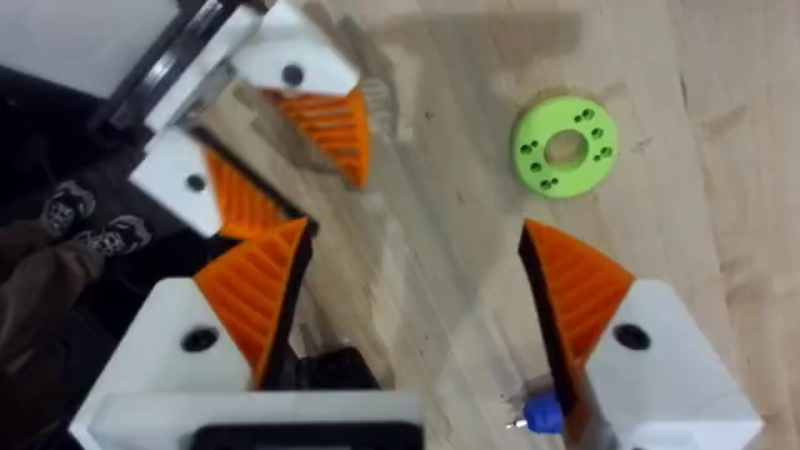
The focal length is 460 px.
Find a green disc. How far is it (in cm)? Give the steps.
Position in the image: (559, 114)
Edges: (513, 146), (616, 146)
Size in the image = 616 - 513 = 103 px
Actual size: about 8.8 cm
Distance from the camera = focal length * actual size / size in the image = 460 * 8.8 / 103 = 39.3 cm
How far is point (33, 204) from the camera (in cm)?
137.1
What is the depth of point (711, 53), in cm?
37.8
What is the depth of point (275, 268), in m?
0.15
